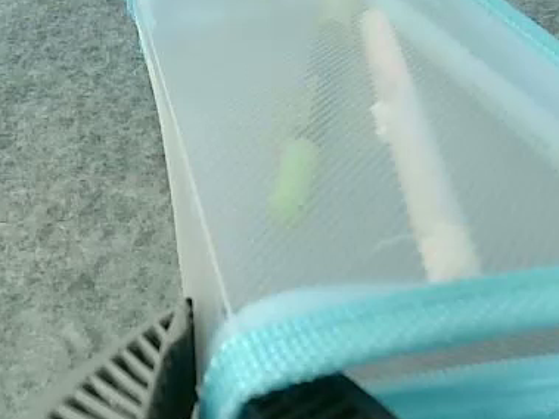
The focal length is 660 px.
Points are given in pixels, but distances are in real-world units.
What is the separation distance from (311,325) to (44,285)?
13.2 centimetres

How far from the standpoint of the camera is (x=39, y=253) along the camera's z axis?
8.48 inches

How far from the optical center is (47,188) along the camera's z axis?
229mm

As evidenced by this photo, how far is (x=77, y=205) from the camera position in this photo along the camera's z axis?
0.22 metres

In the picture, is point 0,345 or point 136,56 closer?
point 0,345

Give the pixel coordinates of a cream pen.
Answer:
(419, 177)

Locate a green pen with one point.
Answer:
(297,179)

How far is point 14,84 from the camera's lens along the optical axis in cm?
25.9

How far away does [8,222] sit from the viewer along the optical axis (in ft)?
0.73

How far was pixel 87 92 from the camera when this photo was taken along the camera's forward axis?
254 mm

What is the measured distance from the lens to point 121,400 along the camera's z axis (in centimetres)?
9.6

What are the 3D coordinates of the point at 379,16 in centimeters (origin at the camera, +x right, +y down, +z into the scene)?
(3.8, -7.2, 25.0)

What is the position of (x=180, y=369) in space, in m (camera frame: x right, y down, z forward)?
(-0.017, 0.027, 0.113)

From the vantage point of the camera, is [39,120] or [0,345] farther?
[39,120]

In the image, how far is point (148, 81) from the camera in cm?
25.3

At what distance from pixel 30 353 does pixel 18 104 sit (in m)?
0.10

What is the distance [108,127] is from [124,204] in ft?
0.12

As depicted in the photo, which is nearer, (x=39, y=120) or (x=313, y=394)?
(x=313, y=394)

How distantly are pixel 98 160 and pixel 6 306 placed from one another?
0.194ft
